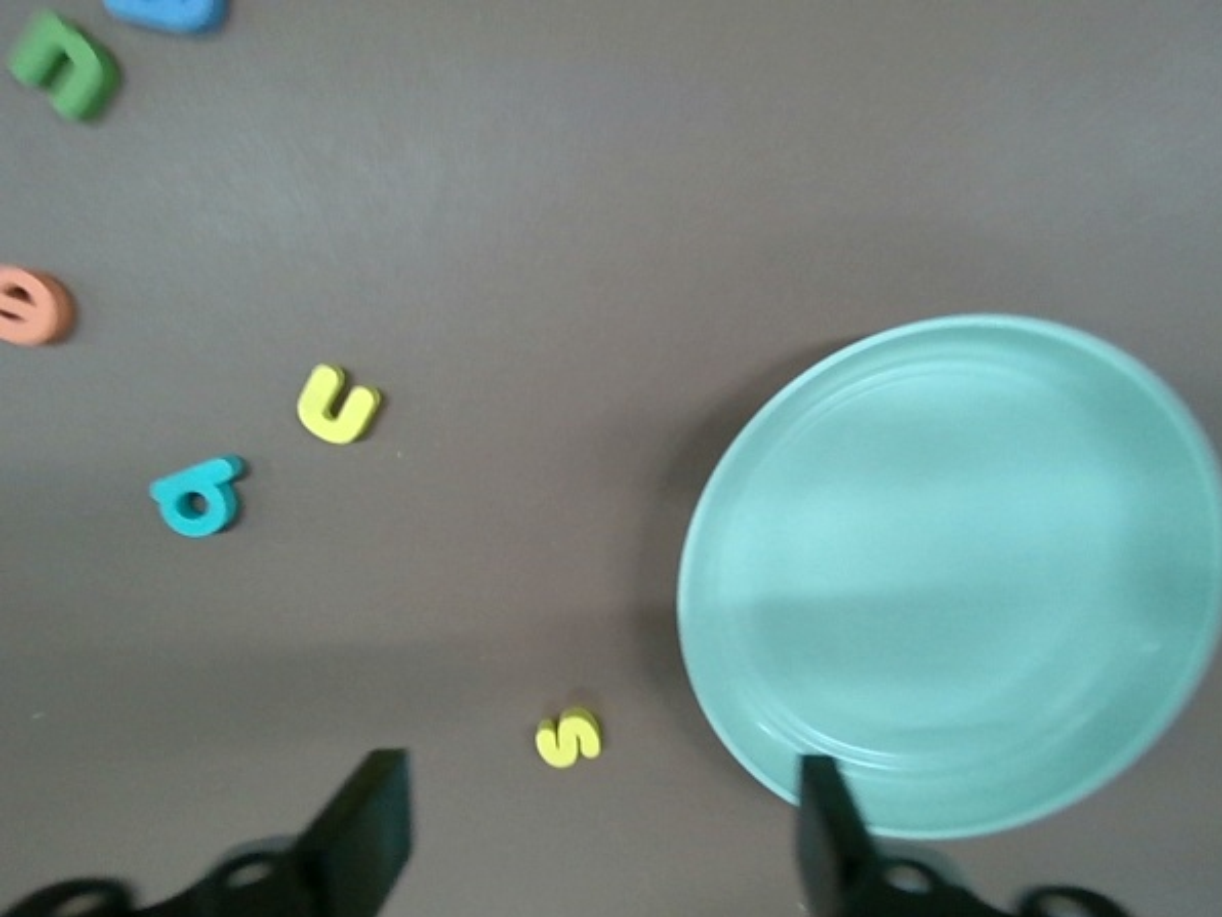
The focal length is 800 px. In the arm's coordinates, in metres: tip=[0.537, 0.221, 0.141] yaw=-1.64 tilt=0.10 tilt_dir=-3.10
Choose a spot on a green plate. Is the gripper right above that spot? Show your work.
Green plate: pixel (958, 571)
Going straight down, the gripper lands at: (624, 571)
Error right in the image ≈ 0.127 m
Error up in the image ≈ -0.001 m
Image right, in the arm's axes = (cos(yaw), sin(yaw)) = (cos(-1.64), sin(-1.64)) = (-0.069, -0.998)
Image up, in the arm's axes = (-sin(yaw), cos(yaw)) = (0.998, -0.069)
Move = error right · image right + error up · image up = 0.127 · (-0.069, -0.998) + (-0.001) · (0.998, -0.069) = (-0.010, -0.127) m
Target = tip + move = (0.537, 0.221) + (-0.010, -0.127) = (0.527, 0.094) m
Distance to move = √((-0.010)² + (-0.127)²) = 0.127 m
Lined up (within 0.02 m)? 0.127 ≥ 0.02, so no
